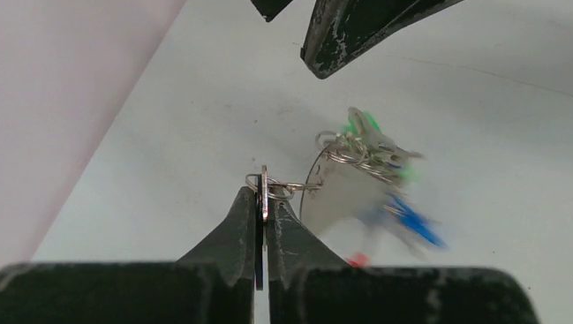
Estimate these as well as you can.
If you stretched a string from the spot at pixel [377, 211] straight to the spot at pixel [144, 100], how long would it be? 0.387 metres
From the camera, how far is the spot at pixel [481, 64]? 0.345 metres
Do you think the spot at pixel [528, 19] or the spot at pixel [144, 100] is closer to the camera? the spot at pixel [528, 19]
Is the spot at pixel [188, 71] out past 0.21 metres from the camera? yes
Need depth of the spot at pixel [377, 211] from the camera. 0.357 metres
